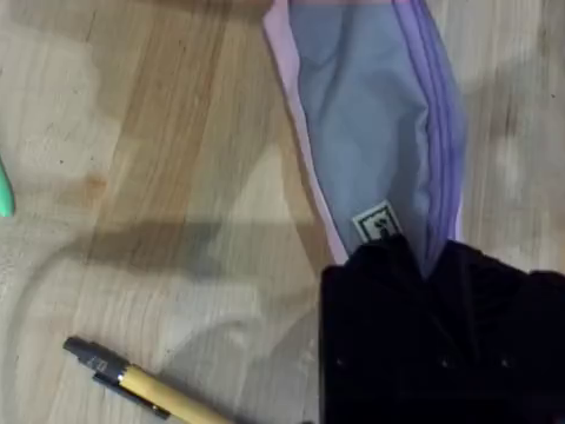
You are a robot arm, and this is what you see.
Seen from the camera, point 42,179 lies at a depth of 24.3 cm.
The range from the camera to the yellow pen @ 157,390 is 22.4 cm.
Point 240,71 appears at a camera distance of 26.9 cm.
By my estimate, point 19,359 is 22.6 cm from the camera.
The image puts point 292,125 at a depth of 26.7 cm.
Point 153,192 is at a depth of 24.9 cm.
